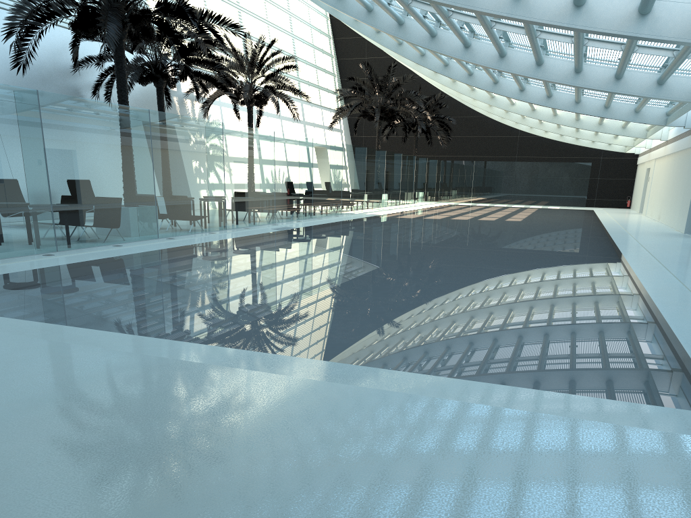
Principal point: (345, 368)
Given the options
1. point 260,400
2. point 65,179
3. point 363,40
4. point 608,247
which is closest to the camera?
point 260,400

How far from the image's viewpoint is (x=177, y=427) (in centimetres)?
336

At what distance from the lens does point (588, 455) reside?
10.3 feet

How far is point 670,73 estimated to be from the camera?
12.6m

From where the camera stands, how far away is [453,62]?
21.0 meters

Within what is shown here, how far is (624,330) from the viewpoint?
20.0 feet

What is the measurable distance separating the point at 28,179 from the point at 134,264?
233 cm

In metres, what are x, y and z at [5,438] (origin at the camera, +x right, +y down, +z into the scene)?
(-1.83, 0.38, 3.17)

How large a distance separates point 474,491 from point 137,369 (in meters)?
2.73

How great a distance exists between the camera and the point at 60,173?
10353mm

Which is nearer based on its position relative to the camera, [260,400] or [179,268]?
[260,400]

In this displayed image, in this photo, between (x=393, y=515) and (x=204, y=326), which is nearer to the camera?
(x=393, y=515)

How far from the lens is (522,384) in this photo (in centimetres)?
437

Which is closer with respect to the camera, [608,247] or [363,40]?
[608,247]

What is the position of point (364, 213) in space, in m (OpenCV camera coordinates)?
(0.81, -6.50, 24.66)

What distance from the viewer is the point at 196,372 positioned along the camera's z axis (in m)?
4.31

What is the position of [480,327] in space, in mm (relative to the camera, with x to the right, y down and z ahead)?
(1392, -422, 6055)

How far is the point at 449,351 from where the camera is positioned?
5.19 metres

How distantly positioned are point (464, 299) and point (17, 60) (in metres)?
11.2

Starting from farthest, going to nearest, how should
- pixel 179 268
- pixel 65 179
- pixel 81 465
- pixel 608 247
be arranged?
pixel 608 247
pixel 65 179
pixel 179 268
pixel 81 465

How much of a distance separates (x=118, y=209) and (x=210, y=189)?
338 cm

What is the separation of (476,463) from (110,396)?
7.72 ft

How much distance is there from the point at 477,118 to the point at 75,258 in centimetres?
3450
